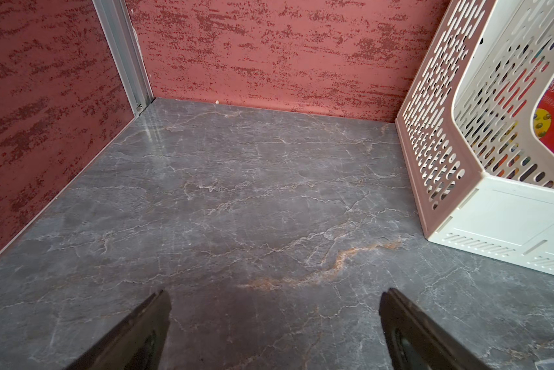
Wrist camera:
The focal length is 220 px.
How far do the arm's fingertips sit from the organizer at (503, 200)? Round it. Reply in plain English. The gap is 8 in.
